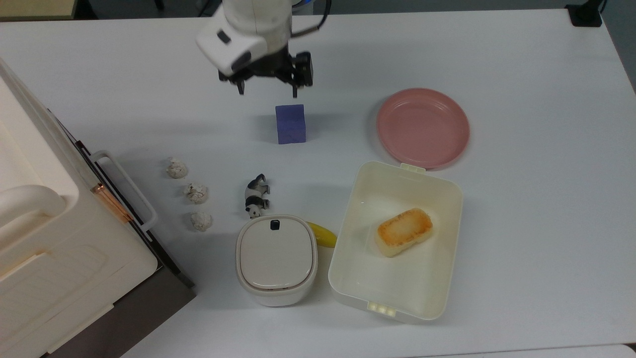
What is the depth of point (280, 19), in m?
0.554
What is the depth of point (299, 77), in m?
0.726
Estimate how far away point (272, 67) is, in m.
0.646
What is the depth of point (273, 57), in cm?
62.5
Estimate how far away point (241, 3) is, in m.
0.509
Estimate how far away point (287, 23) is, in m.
0.578
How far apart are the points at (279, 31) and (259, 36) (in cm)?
2.9
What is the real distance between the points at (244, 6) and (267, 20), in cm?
3.7
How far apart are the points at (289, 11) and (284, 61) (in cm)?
10.9
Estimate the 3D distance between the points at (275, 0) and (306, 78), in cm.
20.1
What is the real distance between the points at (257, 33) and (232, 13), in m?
0.038
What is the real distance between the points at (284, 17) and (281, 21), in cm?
0.6
